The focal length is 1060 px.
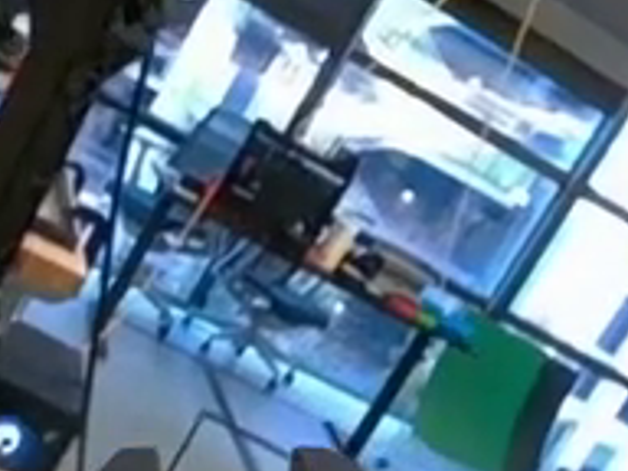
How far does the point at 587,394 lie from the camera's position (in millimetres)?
5066

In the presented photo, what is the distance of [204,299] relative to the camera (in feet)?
14.192

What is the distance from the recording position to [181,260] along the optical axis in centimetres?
414.5

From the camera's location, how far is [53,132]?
2.060 feet

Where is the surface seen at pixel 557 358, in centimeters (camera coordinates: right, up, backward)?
(105.6, -55.3, -494.4)

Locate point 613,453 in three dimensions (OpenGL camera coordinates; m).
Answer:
(1.321, -0.987, -5.009)

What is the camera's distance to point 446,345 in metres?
4.668

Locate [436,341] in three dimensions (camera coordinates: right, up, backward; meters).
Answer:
(0.497, -0.454, -4.634)

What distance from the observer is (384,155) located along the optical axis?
4.754 m

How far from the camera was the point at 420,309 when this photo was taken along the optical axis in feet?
14.532

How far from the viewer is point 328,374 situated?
4.583m

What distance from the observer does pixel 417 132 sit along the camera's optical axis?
4771 millimetres
